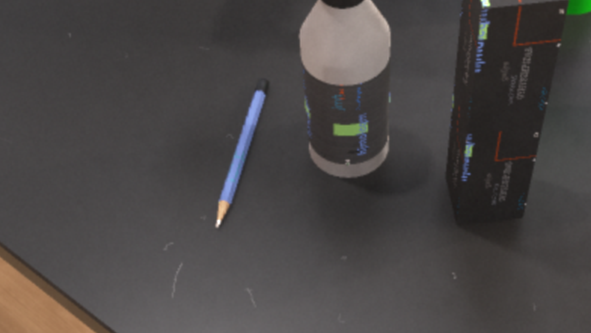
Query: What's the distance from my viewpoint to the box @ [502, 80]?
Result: 0.548 metres
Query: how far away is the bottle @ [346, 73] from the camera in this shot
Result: 0.606 metres
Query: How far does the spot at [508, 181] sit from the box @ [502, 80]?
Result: 0.099 metres
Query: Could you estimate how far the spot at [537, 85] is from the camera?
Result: 0.554 metres
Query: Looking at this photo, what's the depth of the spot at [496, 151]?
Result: 0.599 metres
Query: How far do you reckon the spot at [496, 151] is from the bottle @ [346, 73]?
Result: 0.104 metres
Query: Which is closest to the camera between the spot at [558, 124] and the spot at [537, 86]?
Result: the spot at [537, 86]
